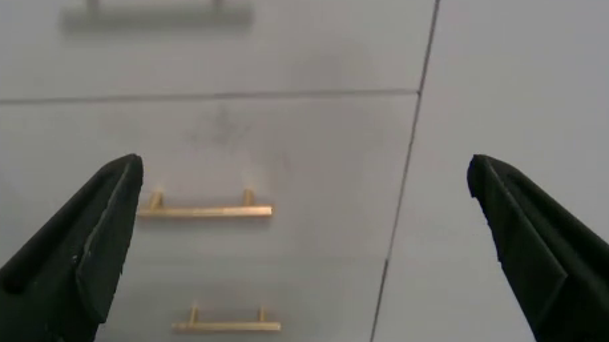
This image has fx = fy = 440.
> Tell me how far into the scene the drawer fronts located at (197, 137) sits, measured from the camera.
approx. 423 millimeters
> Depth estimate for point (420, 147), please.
approx. 458 millimeters
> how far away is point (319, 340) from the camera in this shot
approx. 755 millimeters
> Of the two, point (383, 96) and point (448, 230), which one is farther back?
point (448, 230)
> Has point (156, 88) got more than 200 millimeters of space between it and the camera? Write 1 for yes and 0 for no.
1
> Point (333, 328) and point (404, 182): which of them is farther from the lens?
point (333, 328)
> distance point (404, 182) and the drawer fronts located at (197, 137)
approx. 233 millimeters
